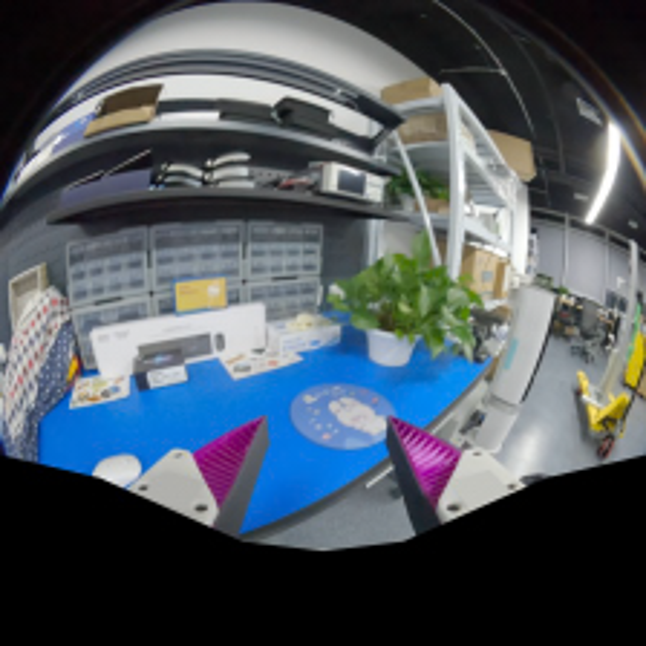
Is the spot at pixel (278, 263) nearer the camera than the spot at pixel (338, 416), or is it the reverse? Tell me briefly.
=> I'd say the spot at pixel (338, 416).
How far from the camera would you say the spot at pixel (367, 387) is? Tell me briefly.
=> Roughly 58.9 cm.
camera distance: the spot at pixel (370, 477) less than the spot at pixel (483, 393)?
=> yep
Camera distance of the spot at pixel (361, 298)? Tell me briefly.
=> That's 66.7 cm.
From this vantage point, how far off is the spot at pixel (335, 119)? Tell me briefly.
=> About 91.4 cm from the camera.
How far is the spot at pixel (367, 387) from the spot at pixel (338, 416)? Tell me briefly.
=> Just about 13.7 cm.
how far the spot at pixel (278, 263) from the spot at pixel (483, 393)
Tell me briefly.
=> Best guess: 168.5 cm.
